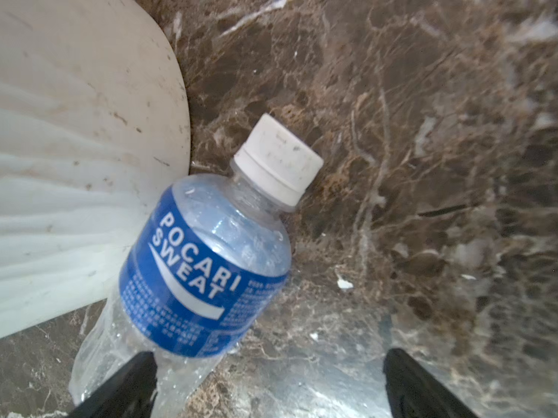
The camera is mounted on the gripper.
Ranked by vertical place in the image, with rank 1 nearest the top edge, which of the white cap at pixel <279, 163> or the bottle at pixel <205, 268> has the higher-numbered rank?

the bottle

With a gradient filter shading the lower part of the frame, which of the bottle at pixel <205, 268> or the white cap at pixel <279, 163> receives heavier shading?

the bottle

